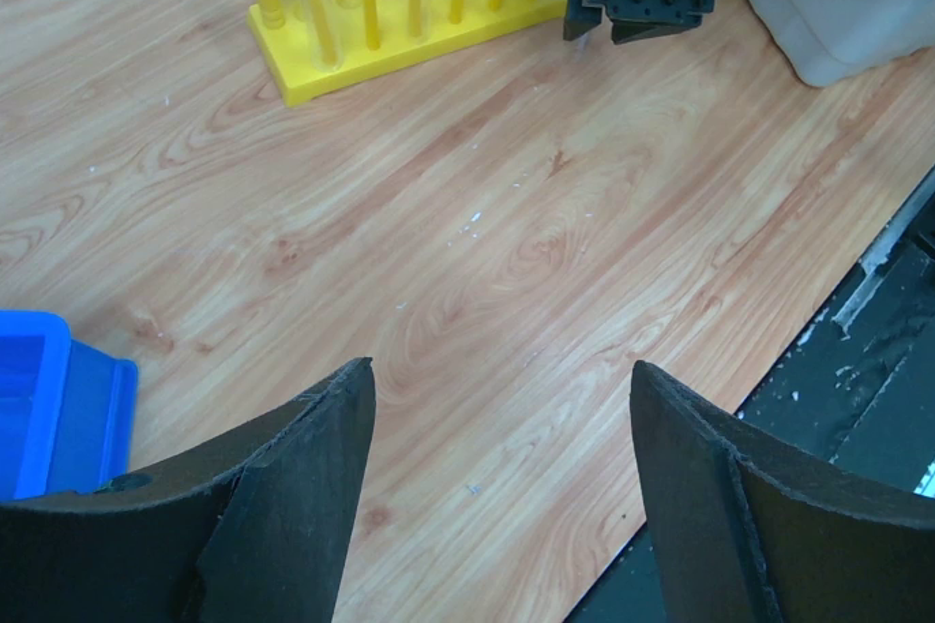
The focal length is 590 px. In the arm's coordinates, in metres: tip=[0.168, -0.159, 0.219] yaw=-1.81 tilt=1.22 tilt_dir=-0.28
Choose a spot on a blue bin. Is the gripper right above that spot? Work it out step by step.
Blue bin: at (12, 419)
Where the gripper would land: (458, 444)
Gap right in the picture ≈ -0.243 m
Gap up in the picture ≈ 0.007 m
Picture right, in the arm's axes = (cos(yaw), sin(yaw)) = (cos(-1.81), sin(-1.81)) = (-0.237, -0.972)
Picture up, in the arm's axes = (-sin(yaw), cos(yaw)) = (0.972, -0.237)
Move = gap right × picture right + gap up × picture up = -0.243 × (-0.237, -0.972) + 0.007 × (0.972, -0.237) = (0.064, 0.235) m
Goal = tip + move = (0.168, -0.159) + (0.064, 0.235) = (0.232, 0.076) m
Length of the move = √(0.064² + 0.235²) = 0.244 m
Lined up (within 0.02 m)? 0.244 ≥ 0.02, so no
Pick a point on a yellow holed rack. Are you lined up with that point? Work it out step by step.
Yellow holed rack: at (365, 23)
Where the gripper would land: (458, 444)
Gap right in the picture ≈ -0.073 m
Gap up in the picture ≈ 0.264 m
Picture right, in the arm's axes = (cos(yaw), sin(yaw)) = (cos(-1.81), sin(-1.81)) = (-0.237, -0.972)
Picture up, in the arm's axes = (-sin(yaw), cos(yaw)) = (0.972, -0.237)
Move = gap right × picture right + gap up × picture up = -0.073 × (-0.237, -0.972) + 0.264 × (0.972, -0.237) = (0.274, 0.008) m
Goal = tip + move = (0.168, -0.159) + (0.274, 0.008) = (0.442, -0.151) m
Length of the move = √(0.274² + 0.008²) = 0.274 m
Lined up (within 0.02 m)? 0.274 ≥ 0.02, so no
